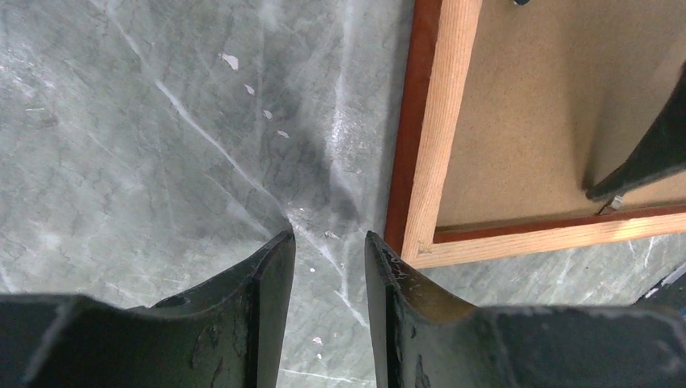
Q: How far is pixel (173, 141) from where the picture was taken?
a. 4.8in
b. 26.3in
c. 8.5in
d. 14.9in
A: a. 4.8in
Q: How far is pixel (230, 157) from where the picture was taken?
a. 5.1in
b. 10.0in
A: a. 5.1in
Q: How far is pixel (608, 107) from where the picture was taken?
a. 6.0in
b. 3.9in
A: a. 6.0in
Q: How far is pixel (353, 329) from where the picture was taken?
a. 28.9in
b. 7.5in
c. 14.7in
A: b. 7.5in
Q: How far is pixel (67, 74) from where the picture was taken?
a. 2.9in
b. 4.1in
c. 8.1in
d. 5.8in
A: b. 4.1in
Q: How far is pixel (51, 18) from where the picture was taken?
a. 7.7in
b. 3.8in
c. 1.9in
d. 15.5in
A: b. 3.8in
